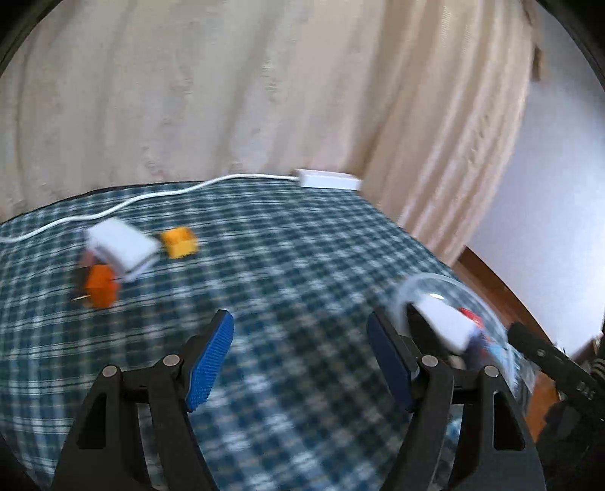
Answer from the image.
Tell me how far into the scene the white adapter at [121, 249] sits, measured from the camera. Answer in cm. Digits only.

19.1

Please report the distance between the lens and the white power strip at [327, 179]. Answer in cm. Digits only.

52.1

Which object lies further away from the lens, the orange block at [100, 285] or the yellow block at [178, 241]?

yellow block

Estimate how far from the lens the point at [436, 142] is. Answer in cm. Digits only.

49.6

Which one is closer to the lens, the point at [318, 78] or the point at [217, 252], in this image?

point at [217, 252]

